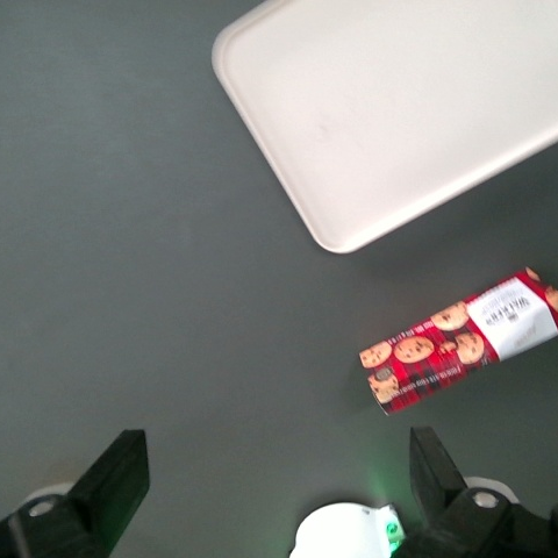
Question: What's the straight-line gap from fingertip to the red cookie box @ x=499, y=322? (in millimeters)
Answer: 424

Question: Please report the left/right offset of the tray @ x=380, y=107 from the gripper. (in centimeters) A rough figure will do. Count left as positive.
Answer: -9

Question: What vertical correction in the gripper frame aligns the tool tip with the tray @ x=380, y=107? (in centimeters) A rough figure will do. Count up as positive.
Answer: 19

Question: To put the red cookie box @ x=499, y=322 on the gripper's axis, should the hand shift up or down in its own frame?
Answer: down

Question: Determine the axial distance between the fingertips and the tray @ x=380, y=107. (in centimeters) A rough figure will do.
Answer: 36

